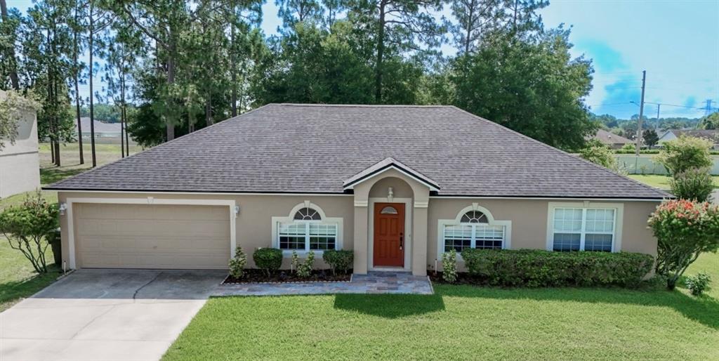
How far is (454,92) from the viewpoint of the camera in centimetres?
3453

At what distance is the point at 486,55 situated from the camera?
112ft

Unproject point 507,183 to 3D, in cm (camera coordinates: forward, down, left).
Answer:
(1434, 10, -488)

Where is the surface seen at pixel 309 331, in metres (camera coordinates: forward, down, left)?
(10.04, 3.49, 1.15)

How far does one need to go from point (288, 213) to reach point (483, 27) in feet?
101

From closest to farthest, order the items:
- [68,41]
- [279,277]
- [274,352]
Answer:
[274,352] → [279,277] → [68,41]

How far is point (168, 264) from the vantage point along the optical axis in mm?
14695

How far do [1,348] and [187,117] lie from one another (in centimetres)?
2796

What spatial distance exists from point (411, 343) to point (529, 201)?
6.96m

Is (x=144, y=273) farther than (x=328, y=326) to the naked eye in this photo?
Yes

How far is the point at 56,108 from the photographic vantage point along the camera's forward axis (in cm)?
3838

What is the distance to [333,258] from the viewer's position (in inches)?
543

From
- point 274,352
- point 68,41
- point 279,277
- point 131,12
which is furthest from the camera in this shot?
point 68,41

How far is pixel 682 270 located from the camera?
13.3 m

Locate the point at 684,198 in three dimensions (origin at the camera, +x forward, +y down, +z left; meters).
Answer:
(19.88, 0.82, -14.91)

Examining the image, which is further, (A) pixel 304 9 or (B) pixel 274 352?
(A) pixel 304 9

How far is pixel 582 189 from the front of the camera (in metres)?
14.1

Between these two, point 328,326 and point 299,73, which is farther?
point 299,73

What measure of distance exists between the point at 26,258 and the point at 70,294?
5261 mm

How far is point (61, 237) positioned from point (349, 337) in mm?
10814

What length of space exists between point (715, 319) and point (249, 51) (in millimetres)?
29620

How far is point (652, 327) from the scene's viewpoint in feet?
34.4

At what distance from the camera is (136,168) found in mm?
14984
